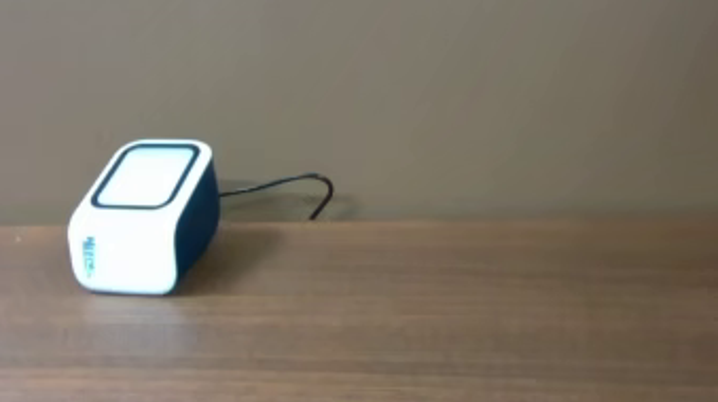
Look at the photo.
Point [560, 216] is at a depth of 25.2 inches.
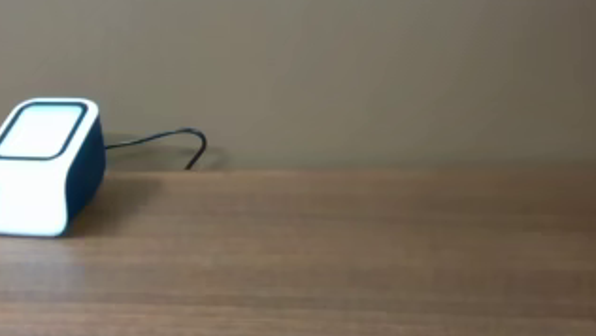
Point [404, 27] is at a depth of 23.6 inches.
